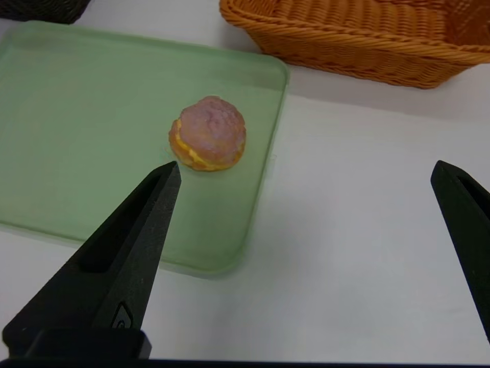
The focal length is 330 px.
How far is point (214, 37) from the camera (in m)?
0.44
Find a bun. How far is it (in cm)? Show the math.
Location: (207, 132)
Edges: (175, 155), (243, 118)
Apparent size = sqrt((243 - 175)^2 + (155 - 118)^2) = 77 px
Actual size ≈ 7.9 cm
Depth = focal length * actual size / apparent size = 330 * 7.9 / 77 = 33.9 cm
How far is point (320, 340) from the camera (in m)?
0.29
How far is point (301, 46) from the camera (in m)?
0.37
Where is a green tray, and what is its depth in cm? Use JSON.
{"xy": [48, 128], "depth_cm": 38.3}
